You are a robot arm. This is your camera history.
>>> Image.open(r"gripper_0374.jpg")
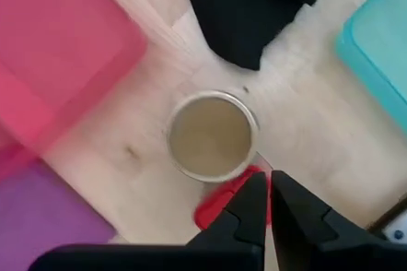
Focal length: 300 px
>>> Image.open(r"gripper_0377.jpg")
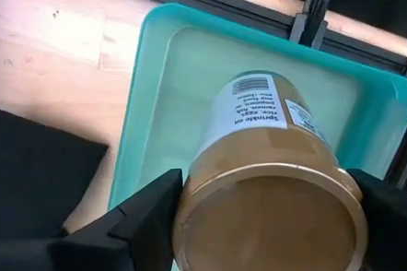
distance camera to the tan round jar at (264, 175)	0.08 metres.
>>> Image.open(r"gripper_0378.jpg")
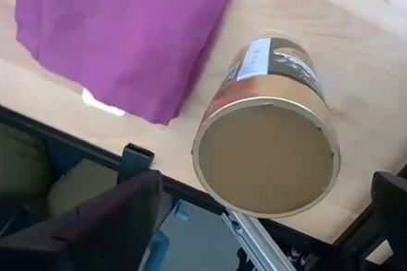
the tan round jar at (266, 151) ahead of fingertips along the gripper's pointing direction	0.01 metres.
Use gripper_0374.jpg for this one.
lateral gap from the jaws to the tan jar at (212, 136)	Left: 0.03 metres.
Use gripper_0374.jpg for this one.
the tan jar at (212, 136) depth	0.19 metres.
